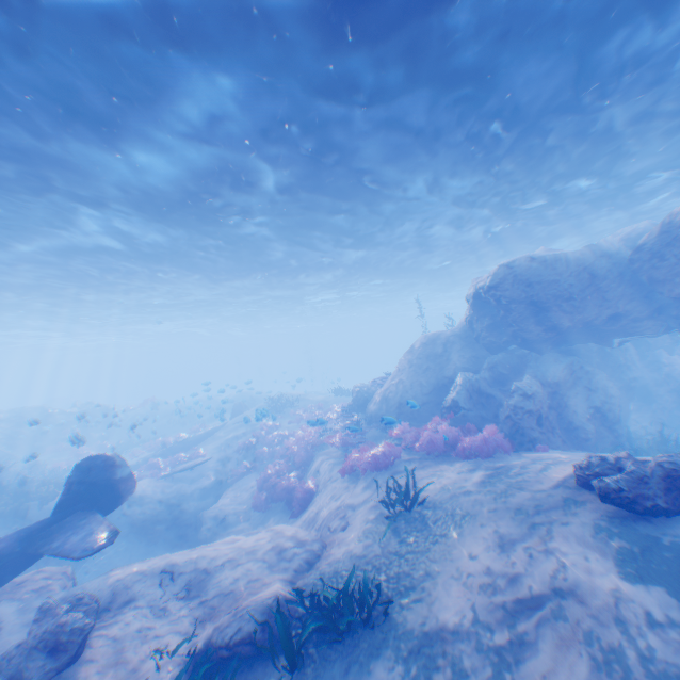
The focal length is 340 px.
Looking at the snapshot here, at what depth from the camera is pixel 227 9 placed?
6.80 meters

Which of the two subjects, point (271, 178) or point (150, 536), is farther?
point (150, 536)

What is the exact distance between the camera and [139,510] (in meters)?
16.2

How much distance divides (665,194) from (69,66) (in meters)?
27.5

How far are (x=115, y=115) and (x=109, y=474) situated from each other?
10109 millimetres

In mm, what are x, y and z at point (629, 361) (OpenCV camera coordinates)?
(13557, 1031, 15975)

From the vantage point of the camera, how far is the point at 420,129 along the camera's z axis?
442 inches

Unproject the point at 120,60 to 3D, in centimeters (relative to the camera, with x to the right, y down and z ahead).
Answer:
(-490, -626, 764)

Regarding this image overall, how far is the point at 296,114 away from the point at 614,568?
1248 centimetres

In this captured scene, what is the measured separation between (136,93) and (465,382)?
45.4ft

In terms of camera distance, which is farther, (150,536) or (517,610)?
(150,536)

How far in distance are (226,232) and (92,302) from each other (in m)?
19.7

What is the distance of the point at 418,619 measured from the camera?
19.0 feet

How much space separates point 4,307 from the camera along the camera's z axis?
28.2 m

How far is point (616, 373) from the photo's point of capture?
15.6 meters

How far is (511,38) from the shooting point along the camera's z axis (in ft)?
26.9

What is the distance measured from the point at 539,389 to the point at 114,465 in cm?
1444

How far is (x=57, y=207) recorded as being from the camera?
44.4ft

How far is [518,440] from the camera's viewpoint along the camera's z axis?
37.9 feet

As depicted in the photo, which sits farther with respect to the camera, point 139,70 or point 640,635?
point 139,70

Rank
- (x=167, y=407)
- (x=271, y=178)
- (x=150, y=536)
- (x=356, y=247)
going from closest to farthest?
(x=271, y=178) → (x=150, y=536) → (x=356, y=247) → (x=167, y=407)

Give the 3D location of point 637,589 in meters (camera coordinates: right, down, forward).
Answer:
(4.45, 3.74, 5.09)

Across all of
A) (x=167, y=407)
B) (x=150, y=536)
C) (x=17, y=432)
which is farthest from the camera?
(x=167, y=407)
